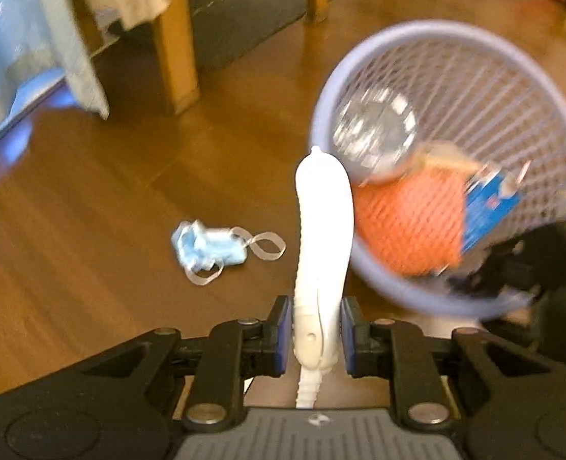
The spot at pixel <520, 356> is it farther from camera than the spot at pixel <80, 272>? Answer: nope
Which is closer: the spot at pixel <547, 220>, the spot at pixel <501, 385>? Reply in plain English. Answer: The spot at pixel <501, 385> is nearer the lens.
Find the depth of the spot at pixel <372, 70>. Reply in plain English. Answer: Maybe 11.3 inches.
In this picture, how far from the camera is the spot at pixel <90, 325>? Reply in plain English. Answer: About 16.1 inches.
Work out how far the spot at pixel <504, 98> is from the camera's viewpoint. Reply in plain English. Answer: It's 11.4 inches away.
